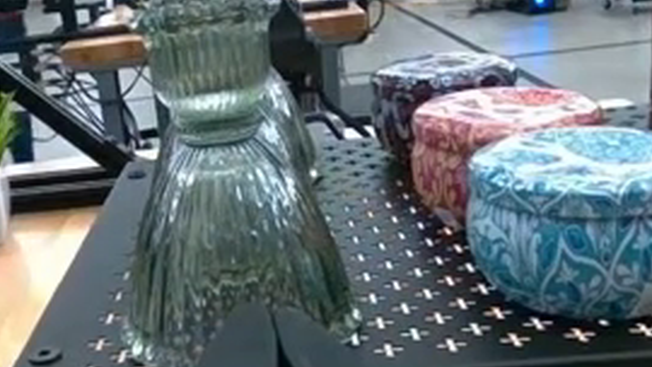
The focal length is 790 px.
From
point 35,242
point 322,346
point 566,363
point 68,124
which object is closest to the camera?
point 322,346

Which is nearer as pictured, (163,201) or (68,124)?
(163,201)

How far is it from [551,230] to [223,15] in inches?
3.89

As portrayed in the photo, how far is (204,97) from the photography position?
20.6 cm

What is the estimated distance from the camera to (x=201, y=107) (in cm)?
20.7

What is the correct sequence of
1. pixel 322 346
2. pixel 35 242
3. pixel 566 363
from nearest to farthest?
pixel 322 346, pixel 566 363, pixel 35 242

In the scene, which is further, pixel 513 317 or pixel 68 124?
pixel 68 124

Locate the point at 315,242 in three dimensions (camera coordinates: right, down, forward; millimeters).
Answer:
(-4, 16, 217)

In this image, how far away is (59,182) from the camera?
2.526ft

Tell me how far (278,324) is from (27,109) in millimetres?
718

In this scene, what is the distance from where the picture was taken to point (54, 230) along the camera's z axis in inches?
26.96

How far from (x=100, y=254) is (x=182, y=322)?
0.261ft

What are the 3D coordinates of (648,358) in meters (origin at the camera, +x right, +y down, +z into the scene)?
(0.074, 0.041, 0.195)

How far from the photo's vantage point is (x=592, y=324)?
0.211 meters

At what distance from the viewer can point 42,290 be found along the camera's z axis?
1.830 ft

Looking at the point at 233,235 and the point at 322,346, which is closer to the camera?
the point at 322,346

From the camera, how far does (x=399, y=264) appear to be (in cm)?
25.4

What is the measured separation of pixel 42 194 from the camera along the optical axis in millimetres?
764

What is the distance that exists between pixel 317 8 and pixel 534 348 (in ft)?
1.918

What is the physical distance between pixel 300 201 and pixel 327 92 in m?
0.548

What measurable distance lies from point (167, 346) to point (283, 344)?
126 millimetres

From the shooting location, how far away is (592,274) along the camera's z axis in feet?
0.679

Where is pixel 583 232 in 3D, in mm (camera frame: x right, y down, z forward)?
(62, 13, 205)
